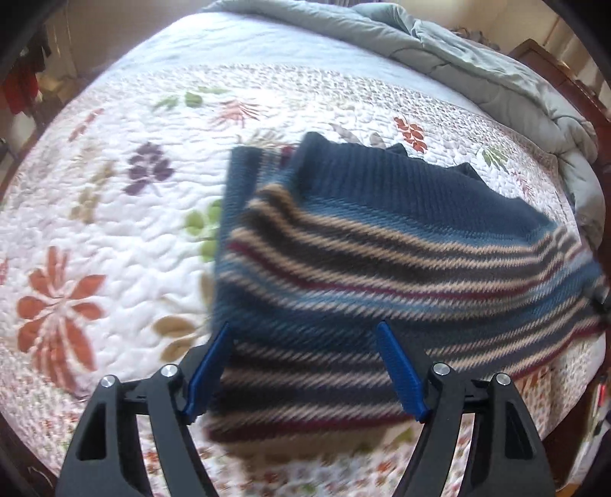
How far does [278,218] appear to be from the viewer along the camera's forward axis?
0.560ft

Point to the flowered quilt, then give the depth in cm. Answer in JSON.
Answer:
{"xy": [114, 229], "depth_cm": 17.7}

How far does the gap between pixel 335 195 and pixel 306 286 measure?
82 millimetres

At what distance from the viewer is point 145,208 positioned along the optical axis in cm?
19.5

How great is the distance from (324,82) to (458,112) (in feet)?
1.15

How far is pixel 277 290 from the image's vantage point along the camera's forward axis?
156mm

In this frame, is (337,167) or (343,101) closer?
(337,167)

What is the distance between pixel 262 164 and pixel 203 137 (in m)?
0.12

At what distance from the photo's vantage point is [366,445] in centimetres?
15.0

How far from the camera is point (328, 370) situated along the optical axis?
14.6cm

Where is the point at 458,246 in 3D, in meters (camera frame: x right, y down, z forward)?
(0.145, -0.013, 0.189)

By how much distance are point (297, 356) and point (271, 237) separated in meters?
0.08

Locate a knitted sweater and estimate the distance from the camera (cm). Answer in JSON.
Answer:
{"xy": [382, 245], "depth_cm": 18.1}

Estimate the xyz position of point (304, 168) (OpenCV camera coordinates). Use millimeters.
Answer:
(-1, -81, 198)

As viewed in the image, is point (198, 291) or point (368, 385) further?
point (198, 291)

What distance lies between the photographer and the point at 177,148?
0.766 feet

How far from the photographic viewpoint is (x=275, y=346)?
14.1 cm

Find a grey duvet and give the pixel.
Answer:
(477, 65)

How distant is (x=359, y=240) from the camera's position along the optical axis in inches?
7.12

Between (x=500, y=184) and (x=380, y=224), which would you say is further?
(x=500, y=184)
